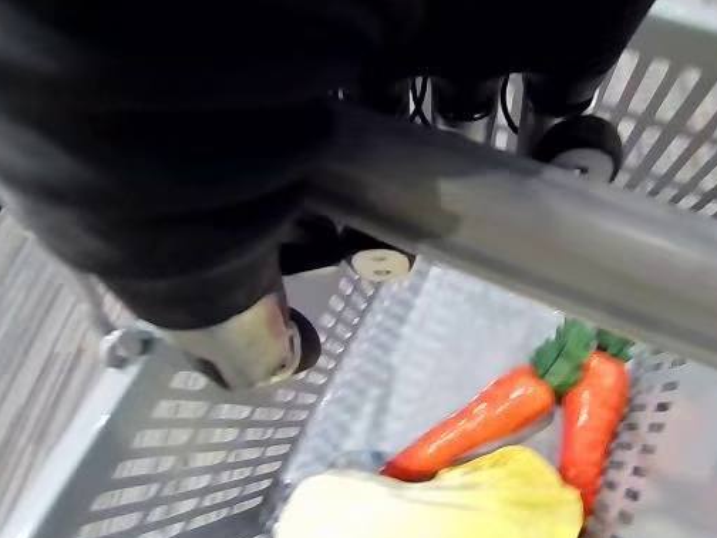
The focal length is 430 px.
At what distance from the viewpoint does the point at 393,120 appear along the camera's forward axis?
0.254 ft

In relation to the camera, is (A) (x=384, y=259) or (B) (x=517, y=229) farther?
(A) (x=384, y=259)

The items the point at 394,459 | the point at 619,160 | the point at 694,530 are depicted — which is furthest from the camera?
the point at 394,459

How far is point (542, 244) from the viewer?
0.234ft

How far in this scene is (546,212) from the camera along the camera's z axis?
0.070 meters

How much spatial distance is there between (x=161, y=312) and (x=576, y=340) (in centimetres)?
28.5

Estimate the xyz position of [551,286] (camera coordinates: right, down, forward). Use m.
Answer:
(0.034, 0.003, 0.074)

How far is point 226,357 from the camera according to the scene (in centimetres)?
8.7

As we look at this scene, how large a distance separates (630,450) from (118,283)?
0.979ft

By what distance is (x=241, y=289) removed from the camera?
7.3 centimetres

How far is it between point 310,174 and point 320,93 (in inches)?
0.88

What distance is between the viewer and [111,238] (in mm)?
59

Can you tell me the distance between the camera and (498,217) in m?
0.072

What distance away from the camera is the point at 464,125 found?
0.101 metres

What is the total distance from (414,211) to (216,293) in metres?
0.037

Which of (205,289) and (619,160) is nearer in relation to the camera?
(205,289)

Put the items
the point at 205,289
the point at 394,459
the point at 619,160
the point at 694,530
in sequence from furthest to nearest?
the point at 394,459 → the point at 694,530 → the point at 619,160 → the point at 205,289

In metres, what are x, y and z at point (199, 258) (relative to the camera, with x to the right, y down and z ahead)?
(-0.023, -0.002, 0.064)

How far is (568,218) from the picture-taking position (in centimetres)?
7.0

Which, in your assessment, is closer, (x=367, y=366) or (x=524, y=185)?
(x=524, y=185)

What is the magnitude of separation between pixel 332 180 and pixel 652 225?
2.16 inches

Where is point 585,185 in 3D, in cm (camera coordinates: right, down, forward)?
(3.9, -1.4, 7.2)
